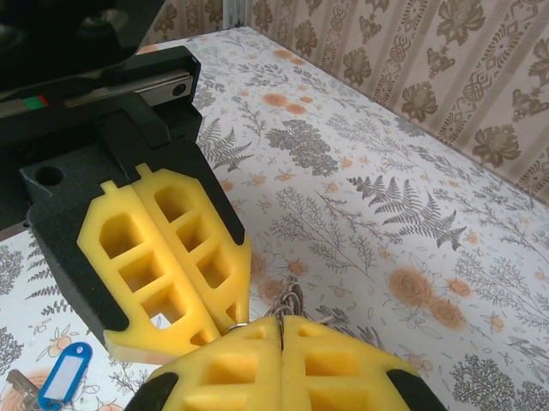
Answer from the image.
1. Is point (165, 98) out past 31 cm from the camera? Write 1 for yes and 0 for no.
0
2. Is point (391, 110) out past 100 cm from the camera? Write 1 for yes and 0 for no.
0
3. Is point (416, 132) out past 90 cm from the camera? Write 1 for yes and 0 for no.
0
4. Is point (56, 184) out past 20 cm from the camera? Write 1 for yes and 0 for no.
0
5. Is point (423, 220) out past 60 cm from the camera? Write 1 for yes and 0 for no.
0
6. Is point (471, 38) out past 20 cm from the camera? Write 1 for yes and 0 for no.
1
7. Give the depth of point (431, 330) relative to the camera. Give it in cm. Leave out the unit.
31.8
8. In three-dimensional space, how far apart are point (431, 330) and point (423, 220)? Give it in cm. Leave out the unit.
14.4
